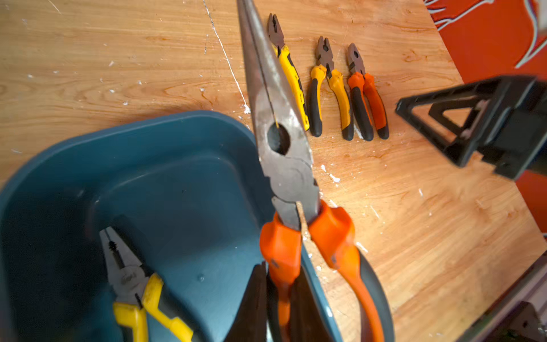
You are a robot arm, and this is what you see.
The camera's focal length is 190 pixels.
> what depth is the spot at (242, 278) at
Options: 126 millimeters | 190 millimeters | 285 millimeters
190 millimeters
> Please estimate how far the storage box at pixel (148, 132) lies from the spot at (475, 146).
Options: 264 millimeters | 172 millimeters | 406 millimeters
264 millimeters
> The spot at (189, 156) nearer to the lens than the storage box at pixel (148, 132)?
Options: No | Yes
No
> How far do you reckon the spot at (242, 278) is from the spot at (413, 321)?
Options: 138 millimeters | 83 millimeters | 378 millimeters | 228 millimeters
228 millimeters
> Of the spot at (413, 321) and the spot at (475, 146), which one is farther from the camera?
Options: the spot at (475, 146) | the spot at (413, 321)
the spot at (413, 321)
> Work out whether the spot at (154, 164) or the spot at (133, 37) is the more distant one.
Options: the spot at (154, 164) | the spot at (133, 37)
the spot at (133, 37)
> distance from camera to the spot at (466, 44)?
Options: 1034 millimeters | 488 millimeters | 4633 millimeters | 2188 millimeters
488 millimeters
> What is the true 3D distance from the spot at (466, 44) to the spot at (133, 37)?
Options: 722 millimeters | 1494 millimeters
722 millimeters
